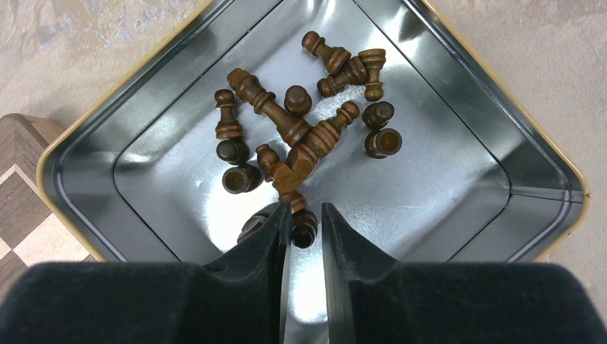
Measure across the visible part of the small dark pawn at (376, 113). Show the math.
True span ~ 1.3 cm
Opposite edges: (369, 106), (386, 123)
Apparent span = sqrt((386 - 369)**2 + (123 - 106)**2) = 24 px
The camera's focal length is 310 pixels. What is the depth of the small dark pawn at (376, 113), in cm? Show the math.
Depth = focal length * true span / apparent span = 310 * 1.3 / 24 = 16.8 cm
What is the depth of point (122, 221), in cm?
17.0
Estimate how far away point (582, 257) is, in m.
0.190
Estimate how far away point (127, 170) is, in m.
0.186
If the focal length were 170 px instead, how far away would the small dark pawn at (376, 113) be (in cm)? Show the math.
Depth = focal length * true span / apparent span = 170 * 1.3 / 24 = 9.2 cm
